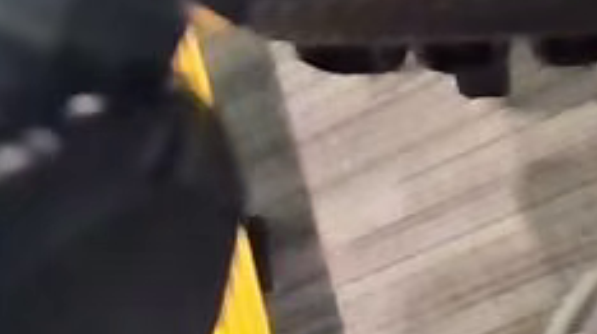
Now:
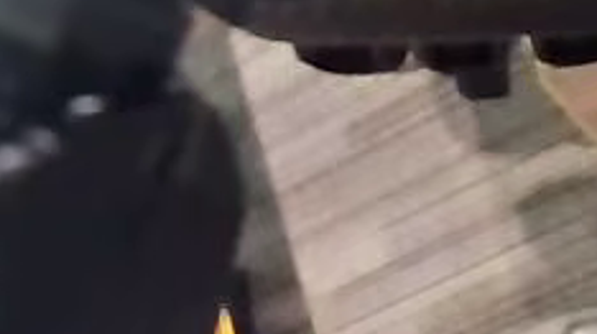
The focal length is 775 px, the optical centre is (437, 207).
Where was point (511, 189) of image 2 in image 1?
[532, 147]
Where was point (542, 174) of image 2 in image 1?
[565, 133]
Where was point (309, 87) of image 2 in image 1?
hidden
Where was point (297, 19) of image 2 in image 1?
on the gripper
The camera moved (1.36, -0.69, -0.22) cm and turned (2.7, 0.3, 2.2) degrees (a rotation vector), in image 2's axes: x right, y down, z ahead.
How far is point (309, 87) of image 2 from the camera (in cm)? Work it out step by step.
Same point in image 1: hidden, so can't triangulate
Estimated depth ≈ 66.6 cm
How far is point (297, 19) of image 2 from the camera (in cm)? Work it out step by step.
Same point in image 1: it moves with the camera, so can't triangulate
Estimated depth ≈ 6.9 cm
